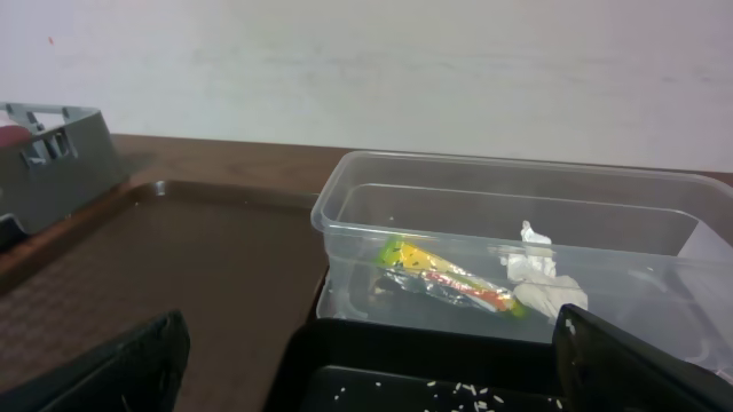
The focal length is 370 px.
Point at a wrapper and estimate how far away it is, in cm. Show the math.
Location: (426, 275)
Endpoints: (380, 253), (502, 312)
Size in pixels = √((502 - 380)² + (312 - 253)²) = 136 px
True size ≈ 10.3 cm
Distance = focal length × true size / size in pixels = 370 × 10.3 / 136 = 28.0 cm
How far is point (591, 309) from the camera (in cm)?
26.6
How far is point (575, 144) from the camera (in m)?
0.556
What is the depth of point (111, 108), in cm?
67.7
